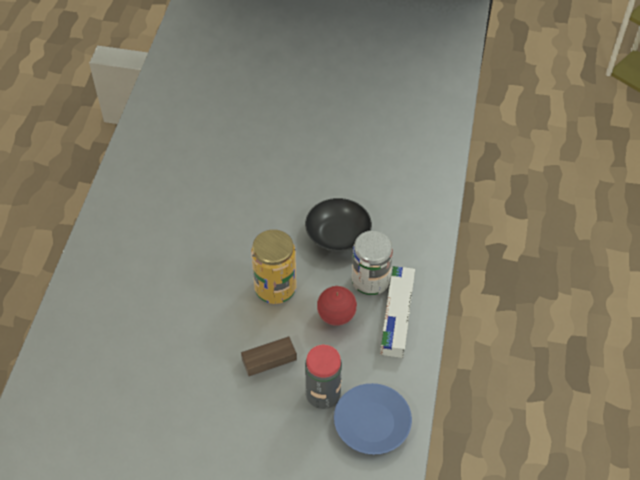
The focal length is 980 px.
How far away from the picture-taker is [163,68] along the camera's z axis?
8.154 feet

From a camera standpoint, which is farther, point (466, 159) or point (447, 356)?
point (447, 356)

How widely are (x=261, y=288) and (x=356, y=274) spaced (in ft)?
0.653

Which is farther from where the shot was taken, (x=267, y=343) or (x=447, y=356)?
(x=447, y=356)

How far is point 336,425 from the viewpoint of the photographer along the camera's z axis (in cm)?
187.6

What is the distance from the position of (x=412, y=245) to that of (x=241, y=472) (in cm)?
63.4

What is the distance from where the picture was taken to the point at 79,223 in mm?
2191

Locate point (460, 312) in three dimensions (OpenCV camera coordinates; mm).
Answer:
(411, 212, 2871)

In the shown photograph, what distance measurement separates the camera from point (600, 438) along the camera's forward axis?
2635mm

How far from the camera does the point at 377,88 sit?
244.5cm

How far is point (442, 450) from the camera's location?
8.574 feet

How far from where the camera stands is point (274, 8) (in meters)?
2.623

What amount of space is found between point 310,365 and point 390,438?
0.719ft

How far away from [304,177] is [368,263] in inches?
14.48

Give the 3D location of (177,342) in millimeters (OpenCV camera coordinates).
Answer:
(-292, 210, 2009)

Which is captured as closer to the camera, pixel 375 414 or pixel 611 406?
pixel 375 414

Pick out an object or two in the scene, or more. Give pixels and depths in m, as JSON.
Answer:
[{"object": "plate", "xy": [373, 418], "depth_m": 1.905}, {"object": "jar", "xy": [323, 376], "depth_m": 1.815}]

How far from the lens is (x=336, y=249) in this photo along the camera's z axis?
7.007 ft
